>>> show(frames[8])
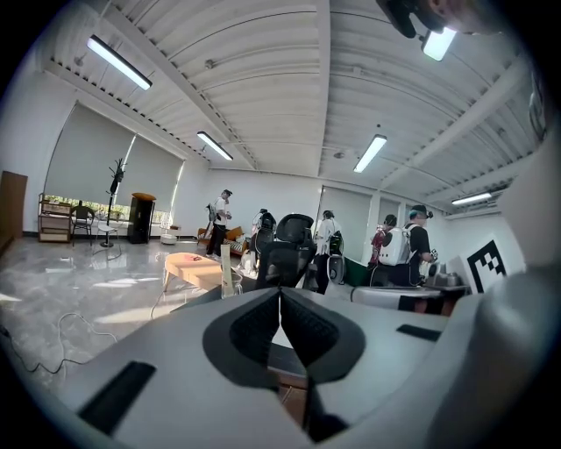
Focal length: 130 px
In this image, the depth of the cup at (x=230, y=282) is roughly forty-six centimetres.
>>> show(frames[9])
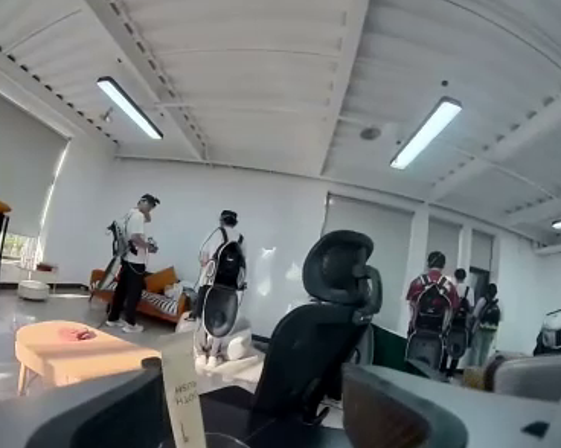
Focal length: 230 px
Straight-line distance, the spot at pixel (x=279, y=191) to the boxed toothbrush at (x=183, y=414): three hundred sixty-nine centimetres.
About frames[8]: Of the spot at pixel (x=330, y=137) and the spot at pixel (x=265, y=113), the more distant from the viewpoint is the spot at pixel (x=330, y=137).
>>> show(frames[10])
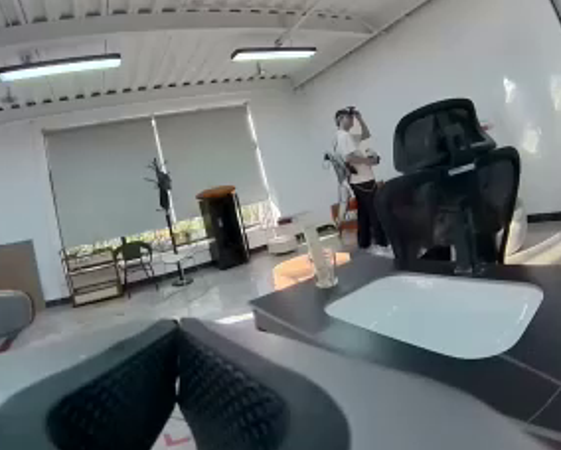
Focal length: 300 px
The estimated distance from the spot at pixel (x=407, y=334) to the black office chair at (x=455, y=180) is fifty-six centimetres.
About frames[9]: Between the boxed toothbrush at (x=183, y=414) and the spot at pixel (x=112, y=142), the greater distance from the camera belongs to the spot at pixel (x=112, y=142).
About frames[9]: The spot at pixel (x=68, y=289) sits two hundred ninety-two centimetres from the camera.
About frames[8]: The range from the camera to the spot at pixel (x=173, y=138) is two hundred sixty-eight centimetres.
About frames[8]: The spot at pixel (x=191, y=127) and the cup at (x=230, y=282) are three hundred fifty-nine centimetres apart.
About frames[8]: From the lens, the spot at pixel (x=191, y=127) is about two hundred thirty-one centimetres away.
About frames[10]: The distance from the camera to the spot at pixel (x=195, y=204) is four hundred forty-two centimetres.
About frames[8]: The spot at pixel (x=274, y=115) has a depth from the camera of one hundred eighty-six centimetres.
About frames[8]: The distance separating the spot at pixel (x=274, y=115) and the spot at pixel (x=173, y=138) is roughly three hundred four centimetres.
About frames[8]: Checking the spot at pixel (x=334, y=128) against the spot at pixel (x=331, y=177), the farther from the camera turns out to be the spot at pixel (x=331, y=177).
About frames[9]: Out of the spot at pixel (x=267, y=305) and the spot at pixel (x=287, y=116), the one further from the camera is the spot at pixel (x=267, y=305).
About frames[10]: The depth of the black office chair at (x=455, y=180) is ninety-two centimetres.
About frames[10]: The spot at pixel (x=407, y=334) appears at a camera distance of fifty-nine centimetres.
